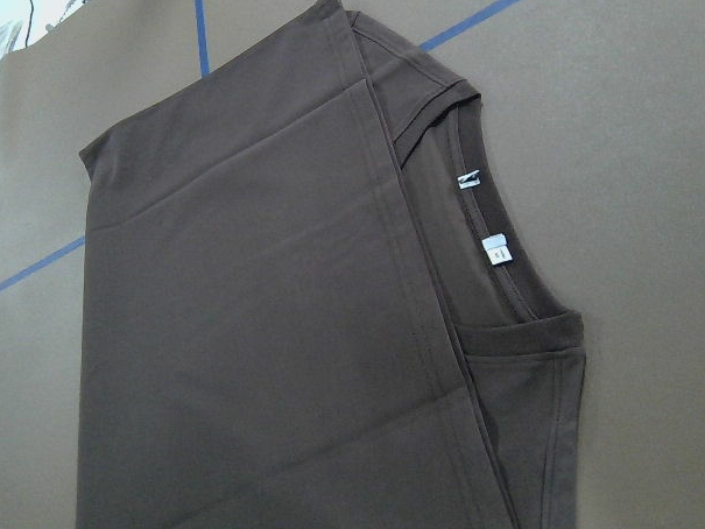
<question>Which has the larger depth value, pixel column 379, row 456 or pixel column 225, row 355? Answer in a sentence.</question>
<answer>In this photo, of pixel column 379, row 456 and pixel column 225, row 355, the more distant one is pixel column 225, row 355.</answer>
<question>Which has the larger depth value, pixel column 573, row 381 or pixel column 202, row 484? Answer in a sentence.</question>
<answer>In this photo, of pixel column 573, row 381 and pixel column 202, row 484, the more distant one is pixel column 202, row 484.</answer>
<question>Which has the larger depth value, pixel column 42, row 389 or pixel column 647, row 46? Answer in a sentence.</question>
<answer>In this photo, of pixel column 42, row 389 and pixel column 647, row 46, the more distant one is pixel column 42, row 389.</answer>
<question>Estimate how far from the lens pixel column 519, row 323 is. I need it in meters. Answer in a sentence.</question>
<answer>From the viewpoint of this photo, pixel column 519, row 323 is 0.302 metres away.</answer>
<question>How far is pixel column 573, row 381 to pixel column 202, row 484? I need it in meters. Answer in a sentence.</question>
<answer>The segment joining pixel column 573, row 381 and pixel column 202, row 484 has a length of 0.249 metres.</answer>
<question>Could you tell me how far apart pixel column 42, row 389 and pixel column 647, row 46 really are? I need it in meters. Answer in a sentence.</question>
<answer>Taking depth into account, pixel column 42, row 389 and pixel column 647, row 46 are 0.544 metres apart.</answer>
